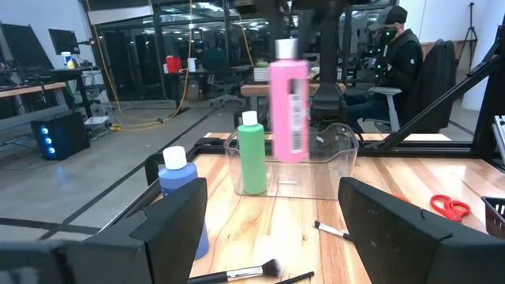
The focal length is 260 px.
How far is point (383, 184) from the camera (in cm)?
52.7
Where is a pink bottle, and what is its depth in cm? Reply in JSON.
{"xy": [289, 110], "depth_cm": 33.5}
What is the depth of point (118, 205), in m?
1.986
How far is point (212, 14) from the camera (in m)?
4.369
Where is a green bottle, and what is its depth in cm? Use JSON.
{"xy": [252, 154], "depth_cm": 48.0}
